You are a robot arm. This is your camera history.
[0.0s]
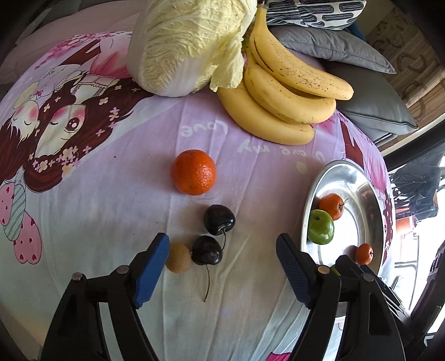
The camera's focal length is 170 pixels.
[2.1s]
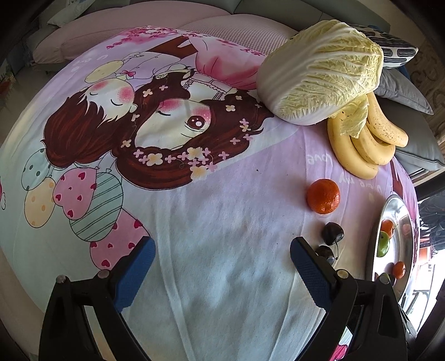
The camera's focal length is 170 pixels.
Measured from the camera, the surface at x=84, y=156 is 142 millimeters away.
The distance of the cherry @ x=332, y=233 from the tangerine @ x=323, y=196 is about 48 millimeters.
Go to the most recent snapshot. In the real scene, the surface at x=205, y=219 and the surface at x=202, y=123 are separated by 105 millimeters, point to point.
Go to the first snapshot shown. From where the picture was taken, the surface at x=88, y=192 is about 126 millimeters away.
